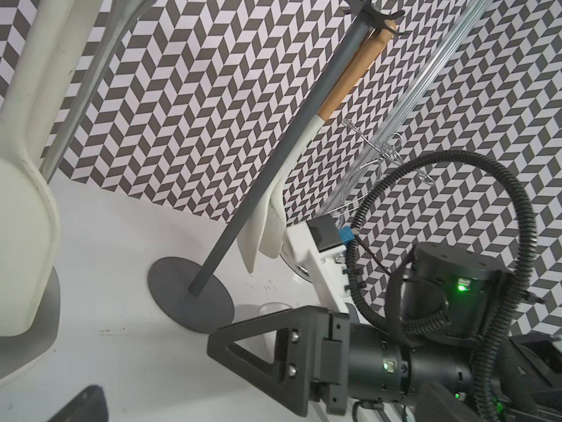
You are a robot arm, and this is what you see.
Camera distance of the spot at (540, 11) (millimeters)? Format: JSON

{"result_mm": 767}

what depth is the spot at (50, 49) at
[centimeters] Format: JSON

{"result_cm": 15.2}

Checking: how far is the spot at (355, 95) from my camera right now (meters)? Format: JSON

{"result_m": 0.782}

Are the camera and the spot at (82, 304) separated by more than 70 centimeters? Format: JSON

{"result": false}

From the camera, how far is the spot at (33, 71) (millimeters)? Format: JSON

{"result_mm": 156}

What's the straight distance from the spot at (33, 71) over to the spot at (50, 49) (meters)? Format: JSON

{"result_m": 0.015}

